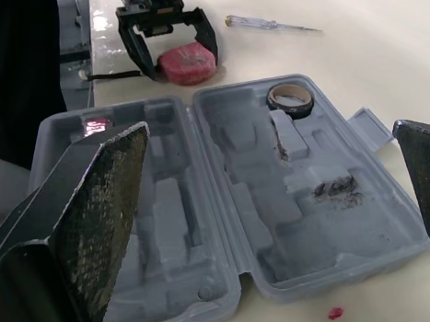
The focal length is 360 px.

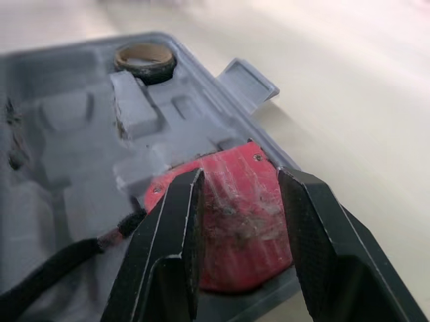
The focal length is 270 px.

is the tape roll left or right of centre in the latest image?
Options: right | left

left

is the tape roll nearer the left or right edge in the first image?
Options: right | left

right

